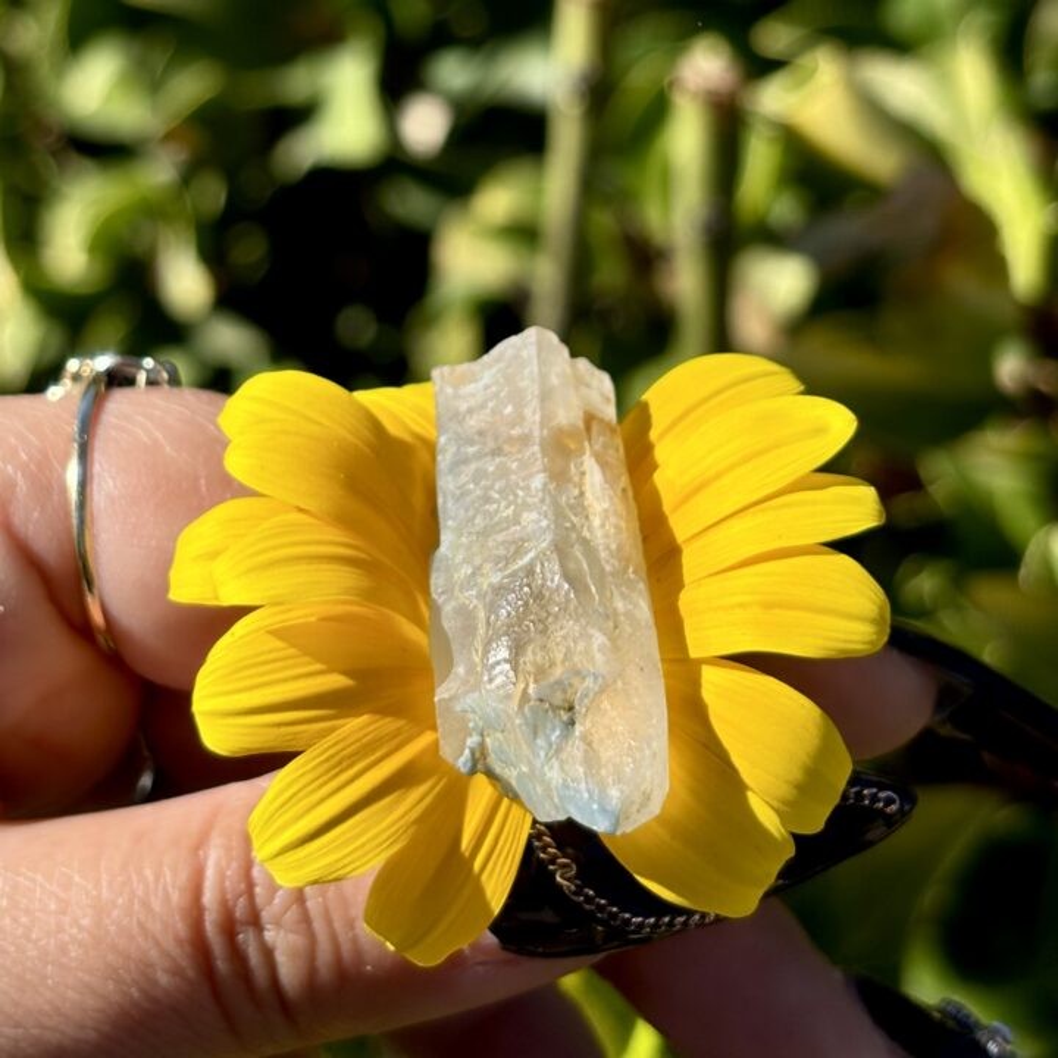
Prompt: Find the distance between the yellow flower located at (378, 648) and the camera.
Response: 158 mm

Prompt: From the camera, how far is the clear quartz crystal located at (545, 592)?
Response: 156 mm

Prompt: Which sits closer to the camera, the spot at pixel (27, 468) or the spot at pixel (420, 854), in this frame?
Response: the spot at pixel (420, 854)

Prompt: Roughly how far is the yellow flower located at (378, 648) from the clear quartz crystal located at (545, 592) in the actual scene?
Response: 12 mm

Prompt: Judging by depth only, is the spot at pixel (457, 475) nearer to the viewer than the spot at pixel (38, 565)? True or false?
Response: true

Prompt: Estimate the distance that separates the spot at pixel (27, 468) and the spot at pixel (38, 565).
Response: 9 mm

Prompt: Say how far the spot at pixel (420, 854) is from the spot at pixel (457, 475).
Response: 27 mm

